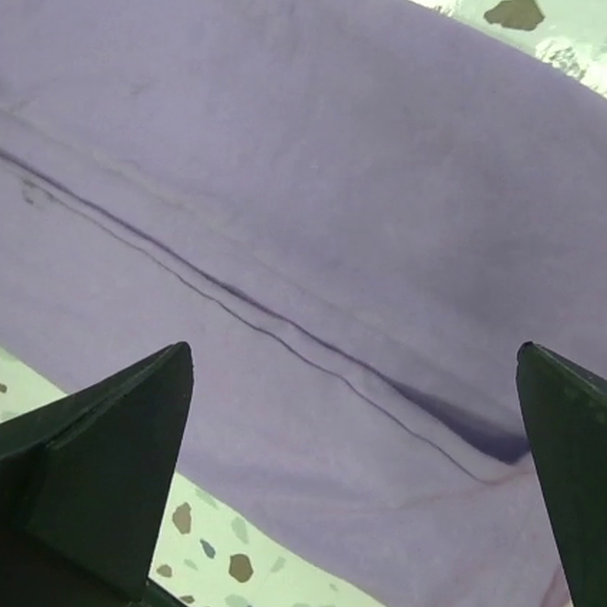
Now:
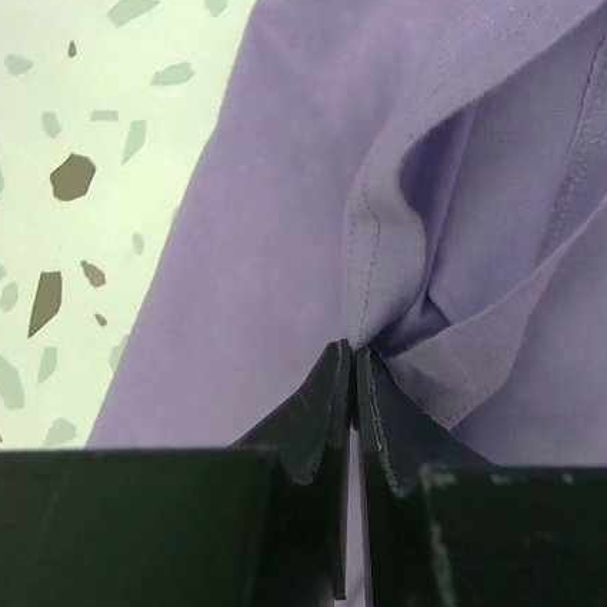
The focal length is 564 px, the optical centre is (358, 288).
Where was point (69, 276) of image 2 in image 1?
out of view
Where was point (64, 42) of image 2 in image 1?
out of view
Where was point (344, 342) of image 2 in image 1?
on the gripper
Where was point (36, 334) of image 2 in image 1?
out of view
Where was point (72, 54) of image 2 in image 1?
out of view
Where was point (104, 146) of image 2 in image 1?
out of view
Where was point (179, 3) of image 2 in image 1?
out of view
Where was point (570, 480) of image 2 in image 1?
on the gripper
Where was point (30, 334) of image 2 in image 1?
out of view
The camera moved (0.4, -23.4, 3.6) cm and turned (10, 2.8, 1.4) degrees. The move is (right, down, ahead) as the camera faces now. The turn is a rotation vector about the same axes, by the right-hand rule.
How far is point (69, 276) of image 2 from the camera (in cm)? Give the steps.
Match in image 1: out of view, so can't triangulate
Estimated depth ≈ 19.2 cm
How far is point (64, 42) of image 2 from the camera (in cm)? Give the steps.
Match in image 1: out of view, so can't triangulate
Estimated depth ≈ 18.4 cm
